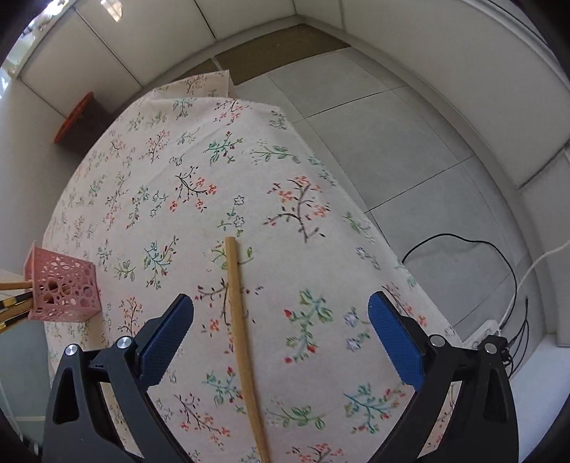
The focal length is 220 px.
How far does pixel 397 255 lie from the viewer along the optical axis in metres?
0.375

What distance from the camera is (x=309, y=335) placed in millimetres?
137

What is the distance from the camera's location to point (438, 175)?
39.0 cm

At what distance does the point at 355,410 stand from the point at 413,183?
439 mm

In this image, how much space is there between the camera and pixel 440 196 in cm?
37.8

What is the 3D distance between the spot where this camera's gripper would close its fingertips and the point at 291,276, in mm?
23

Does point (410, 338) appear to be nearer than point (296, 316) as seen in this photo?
Yes

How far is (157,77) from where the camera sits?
697 mm

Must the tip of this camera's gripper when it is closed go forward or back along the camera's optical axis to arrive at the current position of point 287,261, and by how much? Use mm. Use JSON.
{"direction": "forward", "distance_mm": 24}

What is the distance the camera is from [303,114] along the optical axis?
516mm

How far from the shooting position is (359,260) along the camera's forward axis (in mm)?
143

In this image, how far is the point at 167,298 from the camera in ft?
0.553

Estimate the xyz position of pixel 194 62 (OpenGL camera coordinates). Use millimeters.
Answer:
(-408, 810, -726)

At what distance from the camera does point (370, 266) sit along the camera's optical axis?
14.3 cm

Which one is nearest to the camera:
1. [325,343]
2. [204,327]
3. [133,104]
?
[325,343]

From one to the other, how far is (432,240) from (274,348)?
0.382 meters

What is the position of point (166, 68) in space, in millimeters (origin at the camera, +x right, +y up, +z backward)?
(-526, 763, -680)

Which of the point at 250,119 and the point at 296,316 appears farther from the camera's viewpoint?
the point at 250,119

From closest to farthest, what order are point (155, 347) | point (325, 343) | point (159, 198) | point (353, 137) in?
point (155, 347) < point (325, 343) < point (159, 198) < point (353, 137)

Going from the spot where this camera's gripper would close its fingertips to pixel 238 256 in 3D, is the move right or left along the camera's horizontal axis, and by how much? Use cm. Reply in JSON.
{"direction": "left", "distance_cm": 3.3}

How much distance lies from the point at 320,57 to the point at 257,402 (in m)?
0.903

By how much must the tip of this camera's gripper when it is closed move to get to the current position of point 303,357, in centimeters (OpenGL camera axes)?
(1.4, -4.6, -0.4)

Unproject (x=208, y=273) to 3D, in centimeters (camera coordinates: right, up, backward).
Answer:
(-5.8, -3.0, -16.6)

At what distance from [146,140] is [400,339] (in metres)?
0.342

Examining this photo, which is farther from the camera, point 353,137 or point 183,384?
point 353,137

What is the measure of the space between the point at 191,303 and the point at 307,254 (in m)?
0.084

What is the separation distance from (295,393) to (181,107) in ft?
1.104
